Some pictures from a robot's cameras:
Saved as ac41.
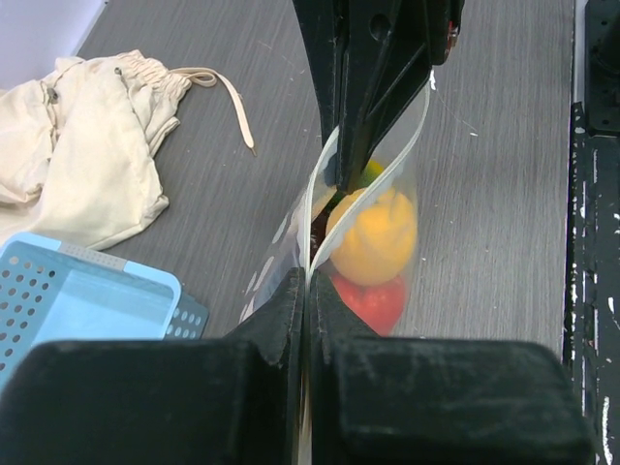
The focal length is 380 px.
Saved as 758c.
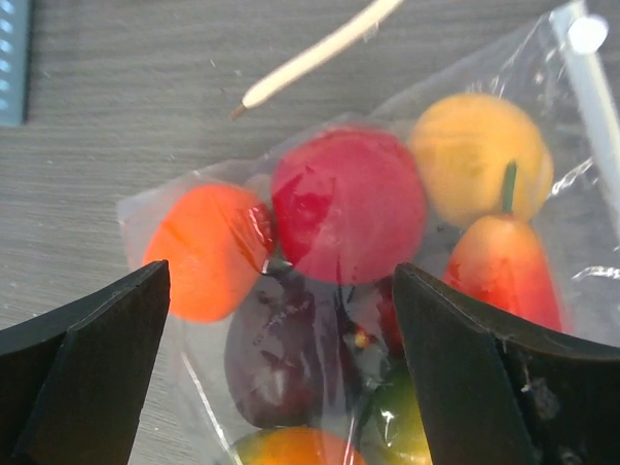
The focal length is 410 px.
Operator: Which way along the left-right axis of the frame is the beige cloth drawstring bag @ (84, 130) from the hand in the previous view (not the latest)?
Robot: left
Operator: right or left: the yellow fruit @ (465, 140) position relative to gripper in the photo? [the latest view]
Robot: right
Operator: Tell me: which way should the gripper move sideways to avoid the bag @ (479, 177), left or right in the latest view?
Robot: left
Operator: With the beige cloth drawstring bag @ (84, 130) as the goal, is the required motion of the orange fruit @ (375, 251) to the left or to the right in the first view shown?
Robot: left
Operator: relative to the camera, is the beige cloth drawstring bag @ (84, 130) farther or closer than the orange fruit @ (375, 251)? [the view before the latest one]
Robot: farther
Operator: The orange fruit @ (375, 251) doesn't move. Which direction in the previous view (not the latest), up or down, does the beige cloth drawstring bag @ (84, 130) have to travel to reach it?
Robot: down
